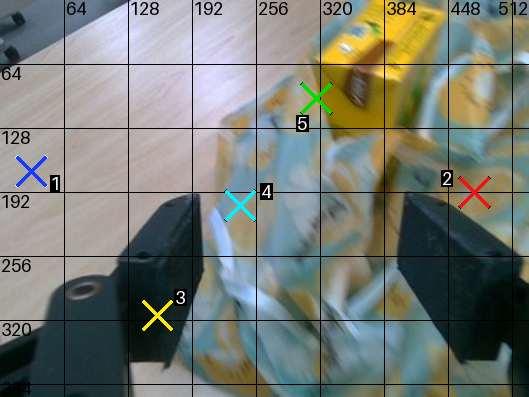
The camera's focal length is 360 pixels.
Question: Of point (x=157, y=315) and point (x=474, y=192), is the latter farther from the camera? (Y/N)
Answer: Y

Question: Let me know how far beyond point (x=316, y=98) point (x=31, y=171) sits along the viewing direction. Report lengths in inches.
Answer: About 4.8 inches

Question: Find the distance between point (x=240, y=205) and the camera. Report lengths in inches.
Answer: About 8.2 inches

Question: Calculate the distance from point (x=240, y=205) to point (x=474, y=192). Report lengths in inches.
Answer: About 4.8 inches

